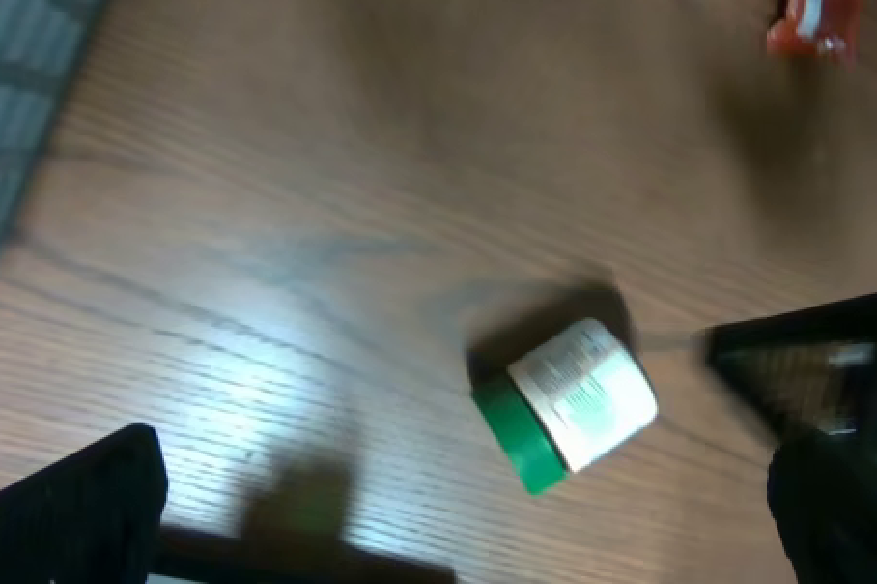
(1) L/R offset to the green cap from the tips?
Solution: 2.9 cm right.
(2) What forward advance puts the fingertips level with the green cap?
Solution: 16.8 cm.
